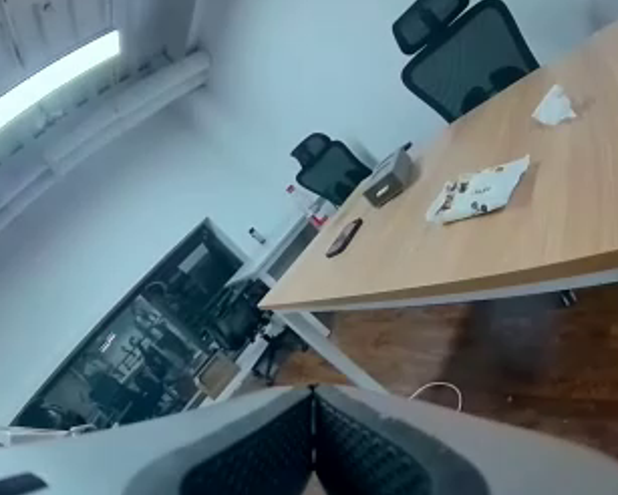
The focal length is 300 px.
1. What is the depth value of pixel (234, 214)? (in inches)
About 126.8 in from the camera.
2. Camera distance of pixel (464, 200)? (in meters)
It's roughly 0.446 m from the lens.
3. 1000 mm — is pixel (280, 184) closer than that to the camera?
nope
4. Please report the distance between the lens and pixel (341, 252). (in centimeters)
86.0 cm or so.
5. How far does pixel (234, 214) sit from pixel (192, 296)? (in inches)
It comes to 39.0 in.
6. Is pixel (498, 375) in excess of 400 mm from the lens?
yep
